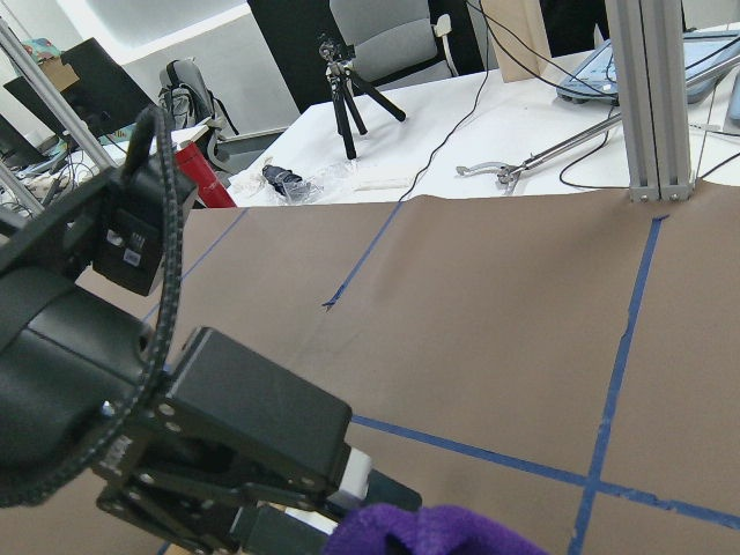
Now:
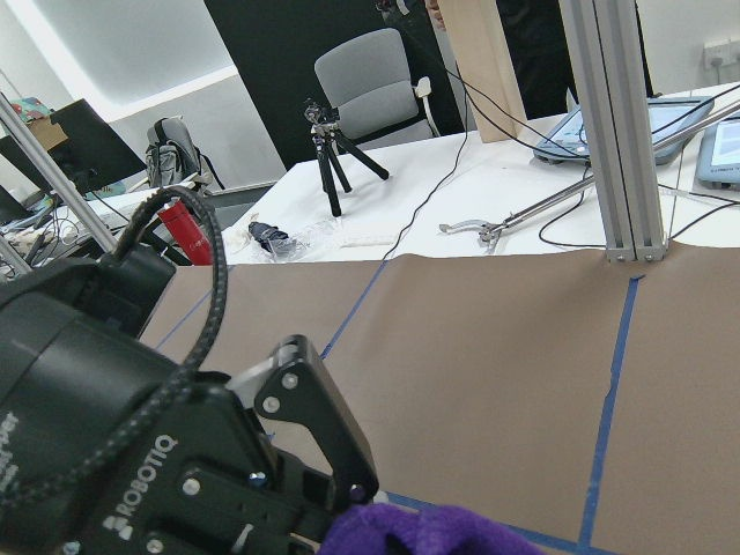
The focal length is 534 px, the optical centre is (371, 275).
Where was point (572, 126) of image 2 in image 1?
[599, 63]
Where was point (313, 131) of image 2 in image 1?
[328, 70]
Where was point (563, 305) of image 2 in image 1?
[582, 246]
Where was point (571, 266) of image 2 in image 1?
[592, 206]
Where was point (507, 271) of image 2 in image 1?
[525, 211]
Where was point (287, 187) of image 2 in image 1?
[301, 130]
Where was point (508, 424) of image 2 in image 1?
[521, 363]
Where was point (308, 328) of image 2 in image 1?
[322, 269]
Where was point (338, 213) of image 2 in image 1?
[353, 155]
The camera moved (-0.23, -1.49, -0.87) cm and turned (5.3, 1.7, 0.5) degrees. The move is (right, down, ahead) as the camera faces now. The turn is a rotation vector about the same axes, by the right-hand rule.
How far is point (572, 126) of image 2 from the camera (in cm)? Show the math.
Same point in image 1: (599, 63)
Lens distortion: small
Corrected for the turn = (599, 63) rotated by (-5.3, -1.7, -0.5) degrees = (572, 119)
Shift in y = 119 - 126 = -7 px, too small to triangulate
Depth ~ 121.6 cm
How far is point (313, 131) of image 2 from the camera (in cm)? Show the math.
Same point in image 1: (328, 70)
Lens distortion: small
Corrected for the turn = (328, 70) rotated by (-5.3, -1.7, -0.5) degrees = (312, 125)
Shift in y = 125 - 131 = -6 px, too small to triangulate
Depth ~ 146.2 cm
